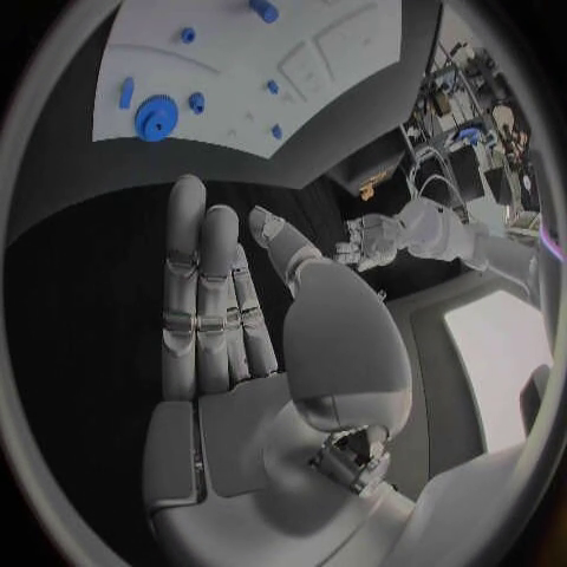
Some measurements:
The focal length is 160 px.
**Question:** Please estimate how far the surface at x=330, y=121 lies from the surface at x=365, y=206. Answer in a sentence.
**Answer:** The direct distance between the surface at x=330, y=121 and the surface at x=365, y=206 works out to 246 cm.

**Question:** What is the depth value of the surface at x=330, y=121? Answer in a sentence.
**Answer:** Looking through the camera, the surface at x=330, y=121 is about 33 cm away.

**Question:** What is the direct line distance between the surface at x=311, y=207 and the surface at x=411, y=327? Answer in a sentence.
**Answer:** As the crow flies, the surface at x=311, y=207 to the surface at x=411, y=327 is 208 cm.

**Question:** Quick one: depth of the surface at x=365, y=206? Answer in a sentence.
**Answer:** The distance between the lens and the surface at x=365, y=206 is 230 cm.

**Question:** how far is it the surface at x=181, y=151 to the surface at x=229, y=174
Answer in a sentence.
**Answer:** The Euclidean distance from the surface at x=181, y=151 to the surface at x=229, y=174 measures 17 cm.

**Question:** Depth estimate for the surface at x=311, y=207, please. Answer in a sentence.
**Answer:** The range from the camera to the surface at x=311, y=207 is 160 cm.

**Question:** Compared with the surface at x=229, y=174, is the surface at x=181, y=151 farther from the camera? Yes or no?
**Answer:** no

